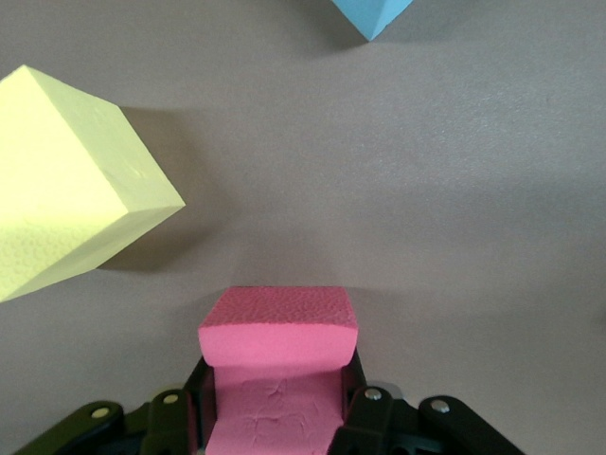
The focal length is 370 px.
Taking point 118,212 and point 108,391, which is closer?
point 118,212

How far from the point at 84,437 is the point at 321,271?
12.0 centimetres

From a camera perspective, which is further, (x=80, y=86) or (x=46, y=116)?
(x=80, y=86)

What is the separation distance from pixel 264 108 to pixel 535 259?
0.159m

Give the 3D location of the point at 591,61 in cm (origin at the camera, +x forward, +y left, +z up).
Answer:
(18.0, -14.1, 8.3)

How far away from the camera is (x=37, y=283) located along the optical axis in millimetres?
140

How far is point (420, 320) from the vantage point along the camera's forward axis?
0.193 metres

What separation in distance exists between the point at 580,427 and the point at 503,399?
0.045 metres

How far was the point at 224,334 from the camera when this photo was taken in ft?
0.426

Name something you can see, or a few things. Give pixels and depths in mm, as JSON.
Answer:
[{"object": "pinkish-red block", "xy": [276, 332], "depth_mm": 130}, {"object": "loose yellow block", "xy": [66, 181], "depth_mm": 125}]

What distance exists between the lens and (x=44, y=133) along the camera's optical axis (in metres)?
0.123

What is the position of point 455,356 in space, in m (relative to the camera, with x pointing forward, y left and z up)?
(0.195, -0.080, -0.068)

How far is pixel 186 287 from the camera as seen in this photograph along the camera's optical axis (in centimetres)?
19.0

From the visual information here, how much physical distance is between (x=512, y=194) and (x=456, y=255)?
42 millimetres

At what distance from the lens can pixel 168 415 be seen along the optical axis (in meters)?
0.105

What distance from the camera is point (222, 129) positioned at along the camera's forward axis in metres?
0.184

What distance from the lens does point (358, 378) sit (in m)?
0.128

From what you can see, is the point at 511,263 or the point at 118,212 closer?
the point at 118,212
